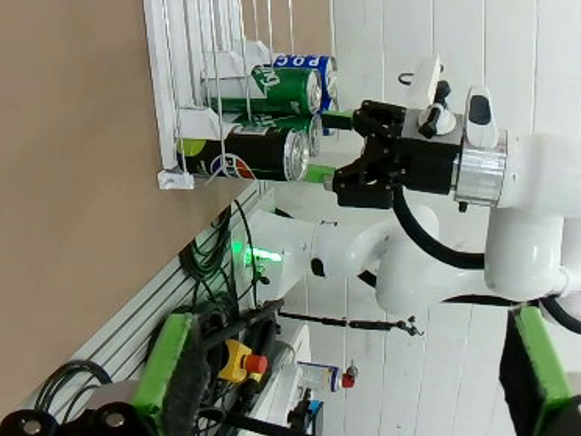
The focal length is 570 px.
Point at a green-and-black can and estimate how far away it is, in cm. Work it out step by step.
Pixel: (280, 91)
Endpoints: (208, 90), (320, 90)
Size in pixels = 320 - 208 = 112 px
Actual size ≈ 13.0 cm
Distance = focal length * actual size / size in pixels = 570 * 13.0 / 112 = 66.2 cm
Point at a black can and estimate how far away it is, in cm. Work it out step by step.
Pixel: (269, 153)
Endpoints: (180, 153), (308, 153)
Size in pixels = 308 - 180 = 128 px
Actual size ≈ 13.5 cm
Distance = focal length * actual size / size in pixels = 570 * 13.5 / 128 = 60.1 cm
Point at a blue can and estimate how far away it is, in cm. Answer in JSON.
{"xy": [319, 61], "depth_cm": 67.7}
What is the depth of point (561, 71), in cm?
181.0
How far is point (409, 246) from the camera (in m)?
1.02
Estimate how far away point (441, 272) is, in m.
0.98
